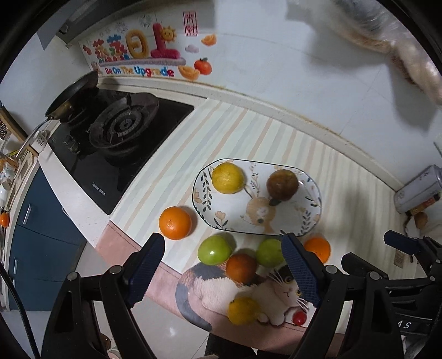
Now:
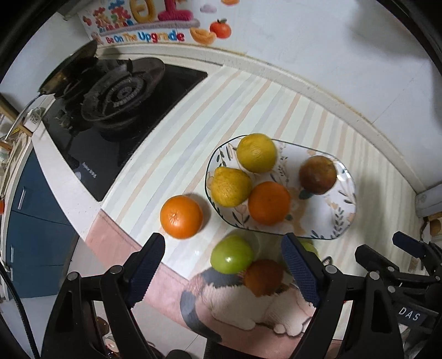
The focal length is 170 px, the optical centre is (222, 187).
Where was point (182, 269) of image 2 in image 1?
[176, 265]
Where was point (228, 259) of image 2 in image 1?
[211, 252]
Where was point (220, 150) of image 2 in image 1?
[203, 171]
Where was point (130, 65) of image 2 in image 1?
[129, 99]
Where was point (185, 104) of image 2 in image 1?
[176, 135]
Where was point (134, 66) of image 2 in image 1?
[132, 100]
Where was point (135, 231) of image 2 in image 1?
[139, 237]
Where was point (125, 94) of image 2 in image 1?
[126, 125]
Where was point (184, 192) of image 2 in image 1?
[177, 204]
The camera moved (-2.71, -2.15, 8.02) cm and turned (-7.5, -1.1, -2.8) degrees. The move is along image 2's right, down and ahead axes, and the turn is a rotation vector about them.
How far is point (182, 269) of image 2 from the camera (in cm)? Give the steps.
In image 1: (176, 265)
Lens distortion: too large to triangulate
Estimated depth ≈ 24.7 cm
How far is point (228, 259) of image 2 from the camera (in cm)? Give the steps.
In image 1: (211, 252)
Lens distortion: small
With the camera's turn undone = (211, 252) rotated by (7.5, 1.1, 2.8) degrees = (212, 227)
Parallax in y = 227 - 259 = -32 px
Pixels from centre = 227 - 187 = 40 px
Depth = (focal length × move down - pixels from centre × move ahead) / parallax = (170 × (-2.15) - 40 × 8.02) / (-32) = (-365.5 - 320.8) / (-32) = -686.3 / (-32) = 21.4 cm
